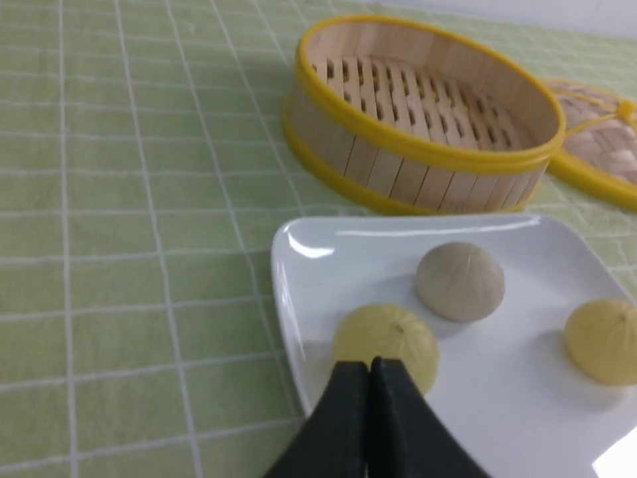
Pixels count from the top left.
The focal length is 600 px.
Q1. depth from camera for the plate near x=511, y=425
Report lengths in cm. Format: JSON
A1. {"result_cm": 31.0}

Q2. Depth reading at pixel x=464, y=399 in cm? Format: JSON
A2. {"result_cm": 31.6}

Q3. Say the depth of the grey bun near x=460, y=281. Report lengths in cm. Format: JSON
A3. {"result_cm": 33.5}

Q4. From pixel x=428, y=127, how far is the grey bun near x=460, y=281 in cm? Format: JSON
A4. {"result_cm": 18.7}

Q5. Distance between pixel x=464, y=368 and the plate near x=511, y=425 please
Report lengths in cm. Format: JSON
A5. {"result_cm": 3.9}

